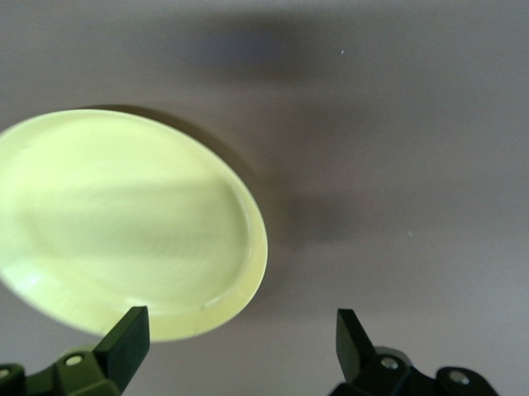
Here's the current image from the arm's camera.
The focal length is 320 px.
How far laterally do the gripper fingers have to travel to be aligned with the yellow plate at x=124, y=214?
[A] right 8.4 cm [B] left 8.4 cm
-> B
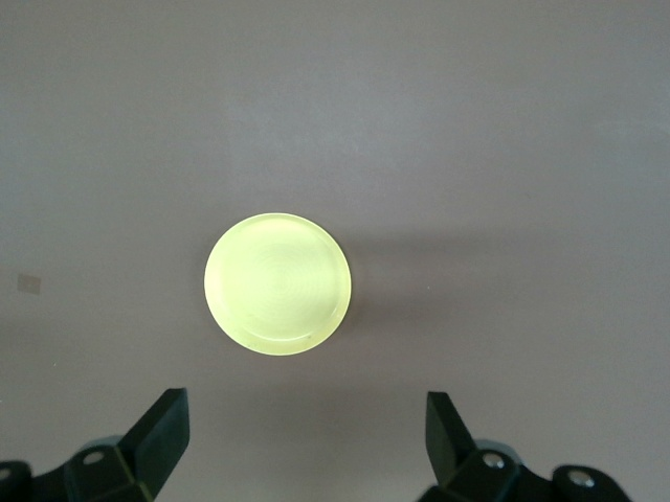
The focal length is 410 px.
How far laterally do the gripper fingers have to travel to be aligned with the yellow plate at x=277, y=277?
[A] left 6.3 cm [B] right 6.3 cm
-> A
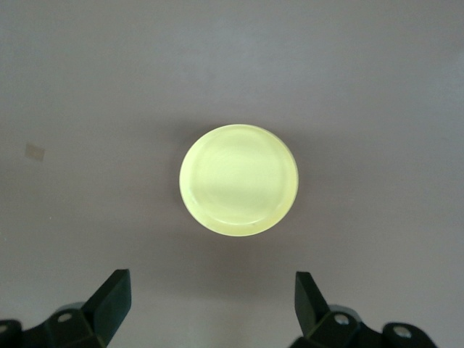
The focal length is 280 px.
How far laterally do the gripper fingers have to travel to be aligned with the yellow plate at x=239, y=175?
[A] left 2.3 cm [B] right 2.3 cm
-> B
